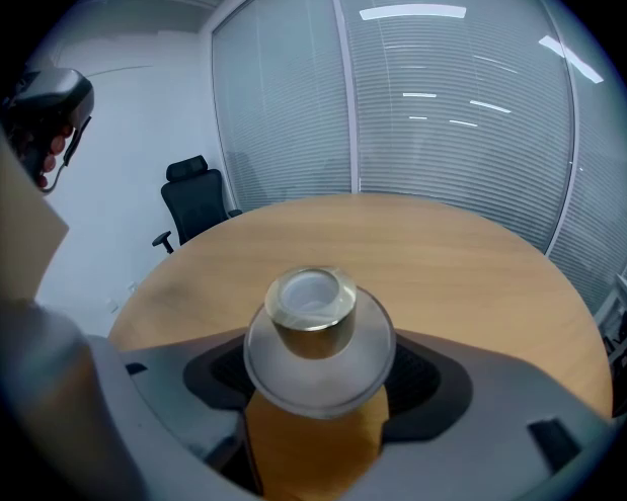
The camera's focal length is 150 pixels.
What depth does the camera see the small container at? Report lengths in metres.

0.059

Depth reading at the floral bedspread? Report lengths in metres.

not in this picture

